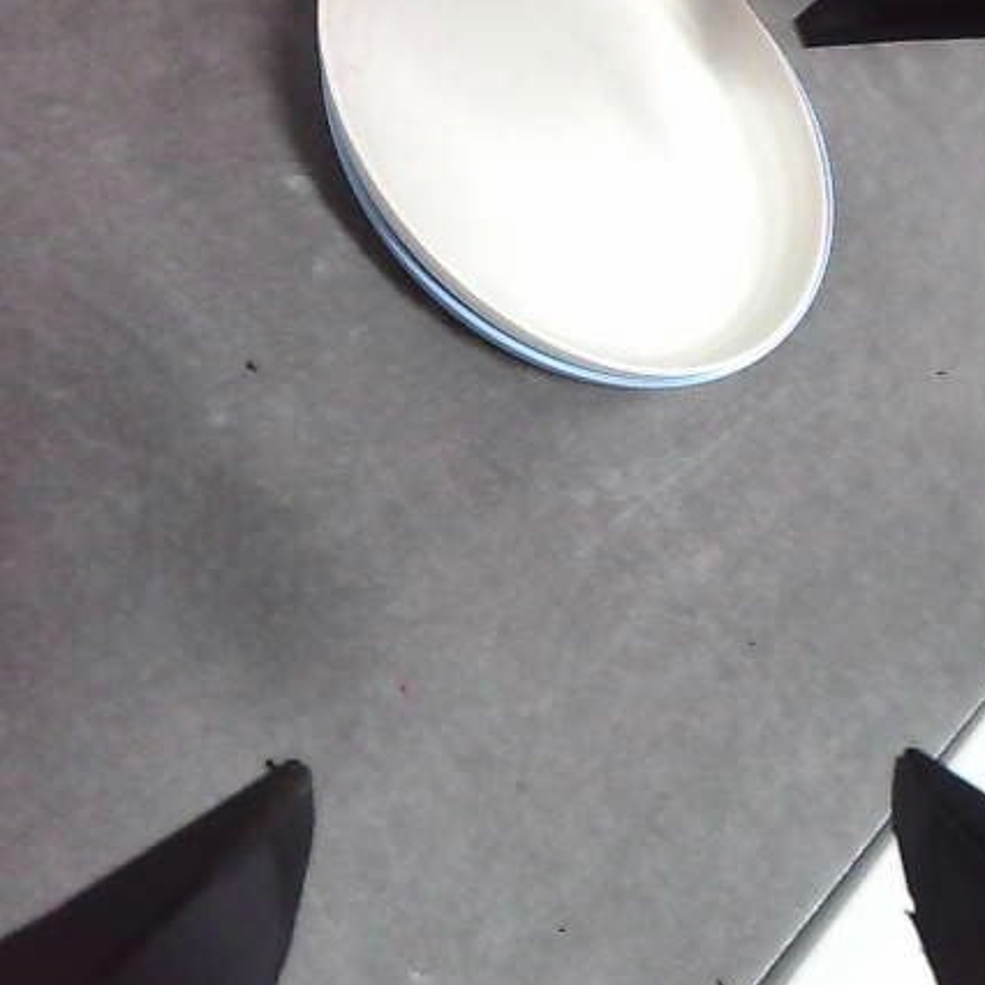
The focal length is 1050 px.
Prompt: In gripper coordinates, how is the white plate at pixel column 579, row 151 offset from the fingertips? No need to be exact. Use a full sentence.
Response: In the tool frame, the white plate is offset from the fingertips by 1 cm to the left, 7 cm up and 32 cm forward.

